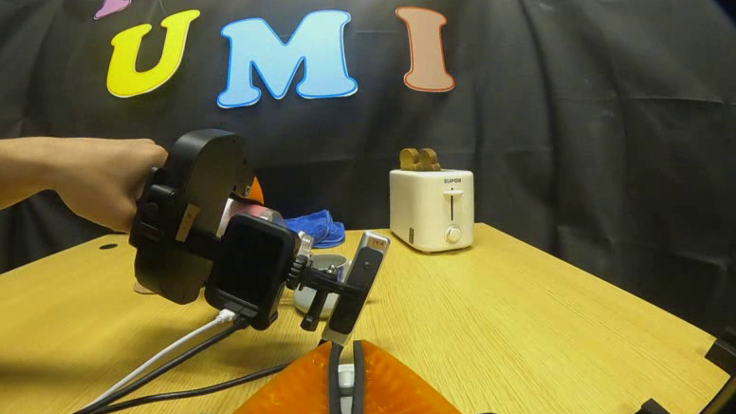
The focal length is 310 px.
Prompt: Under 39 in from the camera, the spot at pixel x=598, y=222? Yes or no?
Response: Yes

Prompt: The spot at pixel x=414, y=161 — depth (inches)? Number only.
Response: 24.1

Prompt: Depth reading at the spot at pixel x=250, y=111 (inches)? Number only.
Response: 26.7

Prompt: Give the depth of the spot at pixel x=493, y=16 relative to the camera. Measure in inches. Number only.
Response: 27.8

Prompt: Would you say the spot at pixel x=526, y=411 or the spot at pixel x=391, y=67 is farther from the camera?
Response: spot at pixel x=391, y=67

